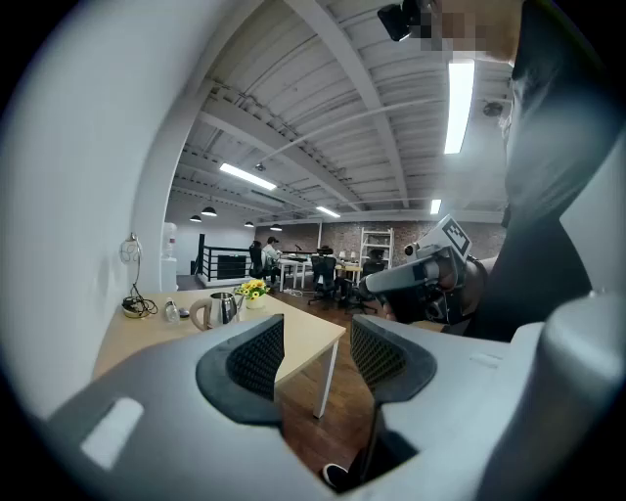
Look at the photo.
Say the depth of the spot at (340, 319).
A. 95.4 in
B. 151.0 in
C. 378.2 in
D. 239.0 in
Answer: A.
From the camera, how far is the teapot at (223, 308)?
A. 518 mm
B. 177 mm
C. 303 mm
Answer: A.
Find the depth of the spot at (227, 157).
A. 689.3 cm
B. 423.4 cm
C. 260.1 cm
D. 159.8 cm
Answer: C.
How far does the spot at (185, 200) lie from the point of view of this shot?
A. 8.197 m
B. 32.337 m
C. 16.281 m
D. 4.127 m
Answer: D.
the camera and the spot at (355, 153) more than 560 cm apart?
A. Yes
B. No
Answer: B.
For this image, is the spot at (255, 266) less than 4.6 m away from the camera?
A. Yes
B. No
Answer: A.
